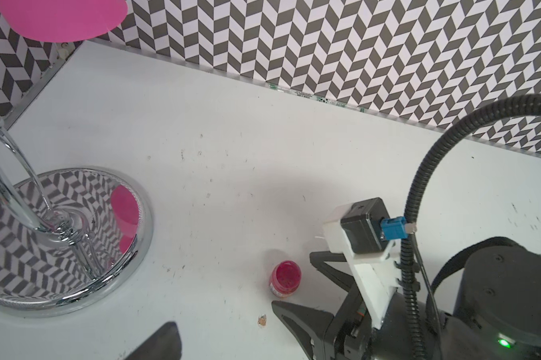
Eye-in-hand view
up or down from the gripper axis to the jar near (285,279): Down.
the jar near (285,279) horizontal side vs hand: Left.
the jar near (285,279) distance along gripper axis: 0.17 m.
